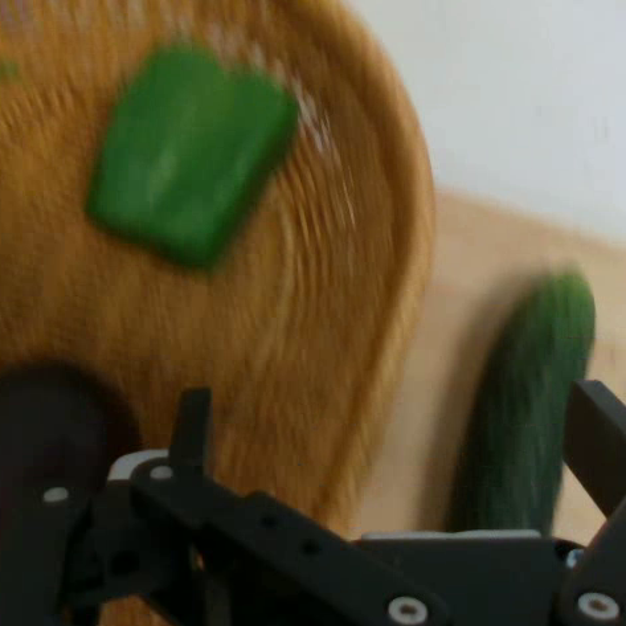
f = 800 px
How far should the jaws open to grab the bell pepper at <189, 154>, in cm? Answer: About 6.3cm.
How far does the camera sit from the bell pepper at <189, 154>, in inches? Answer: About 11.4in.
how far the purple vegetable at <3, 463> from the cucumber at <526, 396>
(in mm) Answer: About 189mm.
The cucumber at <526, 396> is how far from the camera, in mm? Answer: About 304mm.
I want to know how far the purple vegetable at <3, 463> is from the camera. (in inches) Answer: About 9.9in.
